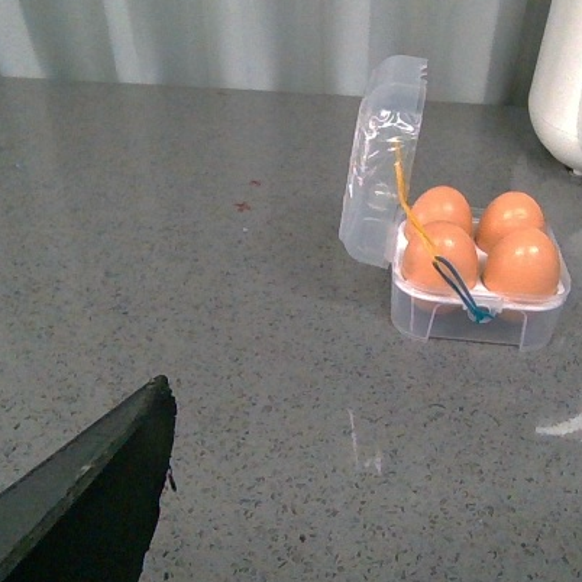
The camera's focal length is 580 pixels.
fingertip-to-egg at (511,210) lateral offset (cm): right: 8
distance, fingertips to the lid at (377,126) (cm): 24
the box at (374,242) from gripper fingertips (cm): 23
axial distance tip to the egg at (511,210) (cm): 24
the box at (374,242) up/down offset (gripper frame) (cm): down: 8
